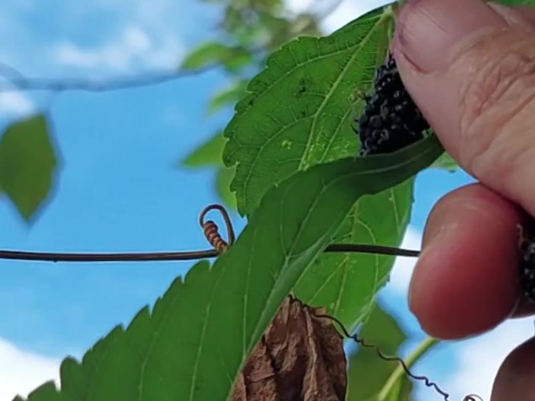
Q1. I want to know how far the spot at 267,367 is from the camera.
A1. Around 7.7 inches.

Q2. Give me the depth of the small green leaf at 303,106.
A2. Around 9.3 inches.

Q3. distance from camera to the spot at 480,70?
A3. Around 7.6 inches.

